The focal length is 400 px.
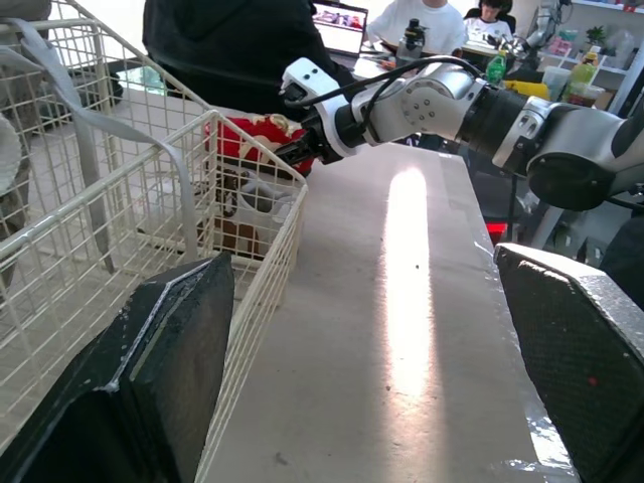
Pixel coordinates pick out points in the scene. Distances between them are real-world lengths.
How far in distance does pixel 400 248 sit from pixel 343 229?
0.219 feet

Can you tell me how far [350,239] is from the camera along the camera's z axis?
0.434m

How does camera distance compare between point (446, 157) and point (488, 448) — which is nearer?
point (488, 448)

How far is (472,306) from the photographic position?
0.368 metres

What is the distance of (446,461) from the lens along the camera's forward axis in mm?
240

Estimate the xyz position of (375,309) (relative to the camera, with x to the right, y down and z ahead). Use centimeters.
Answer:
(4.5, 5.9, 34.7)

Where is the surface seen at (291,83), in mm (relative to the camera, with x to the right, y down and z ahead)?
(-34, -165, 410)

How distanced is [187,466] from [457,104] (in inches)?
13.41

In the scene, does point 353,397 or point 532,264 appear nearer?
point 532,264

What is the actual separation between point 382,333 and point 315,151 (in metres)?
0.207

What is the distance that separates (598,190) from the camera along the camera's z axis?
302 mm

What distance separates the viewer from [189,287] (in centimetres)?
7.5

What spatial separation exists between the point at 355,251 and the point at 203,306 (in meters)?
0.347

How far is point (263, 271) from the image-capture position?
21.9 centimetres

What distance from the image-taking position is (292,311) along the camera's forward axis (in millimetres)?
328

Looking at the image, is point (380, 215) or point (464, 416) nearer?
point (464, 416)

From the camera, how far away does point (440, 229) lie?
483 mm

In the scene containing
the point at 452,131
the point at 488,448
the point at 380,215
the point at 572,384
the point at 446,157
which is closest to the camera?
the point at 572,384

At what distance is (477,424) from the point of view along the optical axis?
26.5 cm

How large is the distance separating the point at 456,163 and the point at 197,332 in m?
0.681

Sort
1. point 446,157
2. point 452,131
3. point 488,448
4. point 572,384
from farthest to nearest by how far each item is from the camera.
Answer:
point 446,157 → point 452,131 → point 488,448 → point 572,384

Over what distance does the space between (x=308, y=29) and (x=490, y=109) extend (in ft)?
2.059

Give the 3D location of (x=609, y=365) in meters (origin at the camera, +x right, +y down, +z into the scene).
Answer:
(0.045, 0.019, 0.061)
